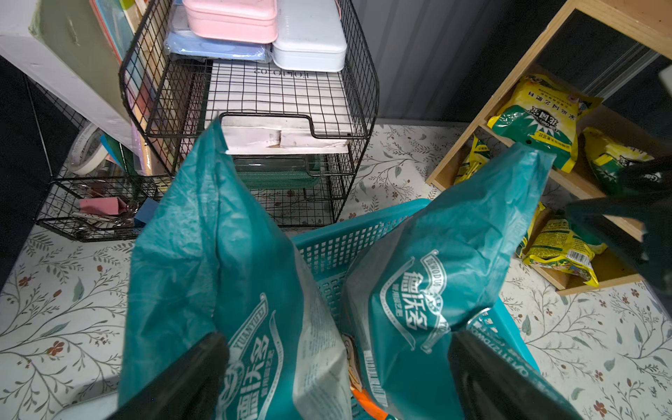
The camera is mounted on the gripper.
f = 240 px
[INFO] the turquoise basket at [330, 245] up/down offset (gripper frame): down by 11 centimetres
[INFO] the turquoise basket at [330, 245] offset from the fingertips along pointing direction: 21 centimetres
